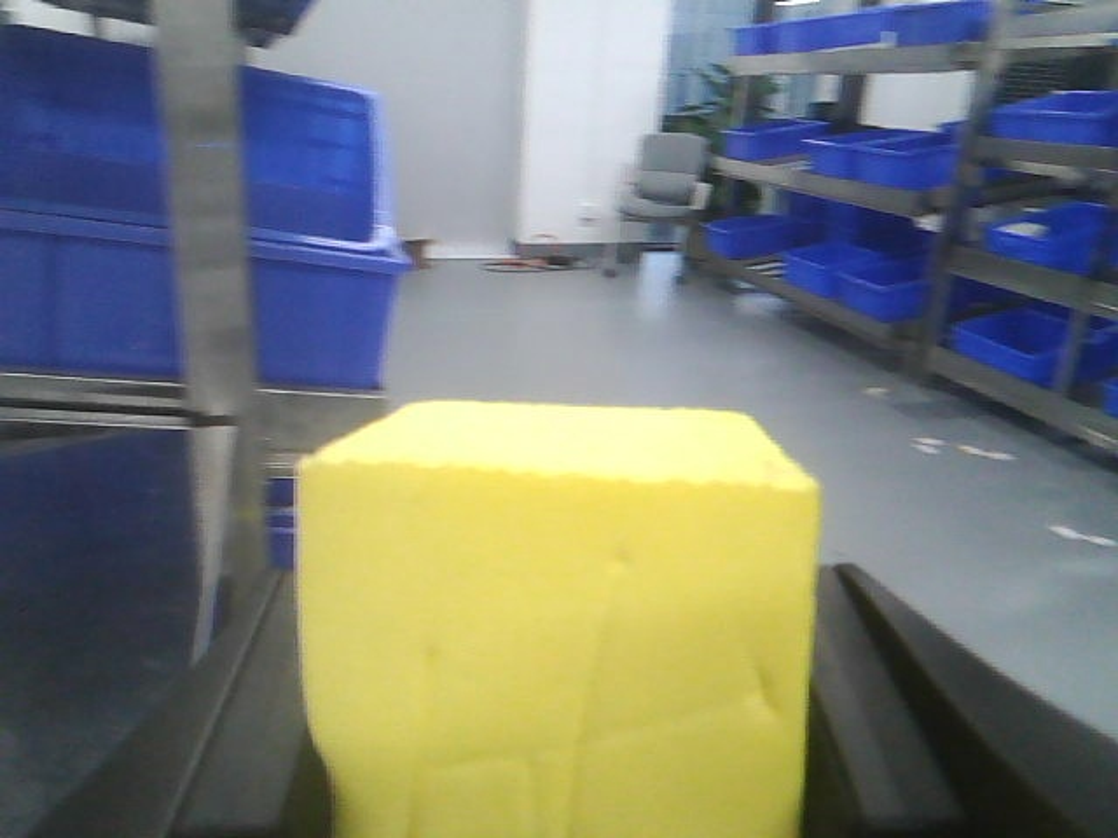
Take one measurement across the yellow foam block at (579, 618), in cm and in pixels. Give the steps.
Physical span ≈ 4.8 cm
Opposite edges: (299, 618), (814, 618)
Span in pixels = 814 - 299 = 515 px
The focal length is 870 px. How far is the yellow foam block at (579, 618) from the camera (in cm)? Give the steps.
Distance = focal length · physical span / span in pixels = 870 · 4.8 / 515 = 8.1 cm
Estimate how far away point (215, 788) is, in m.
0.07
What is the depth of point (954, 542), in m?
2.35
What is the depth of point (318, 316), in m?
0.88
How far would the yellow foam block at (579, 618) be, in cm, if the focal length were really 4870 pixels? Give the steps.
Distance = focal length · physical span / span in pixels = 4870 · 4.8 / 515 = 45.4 cm
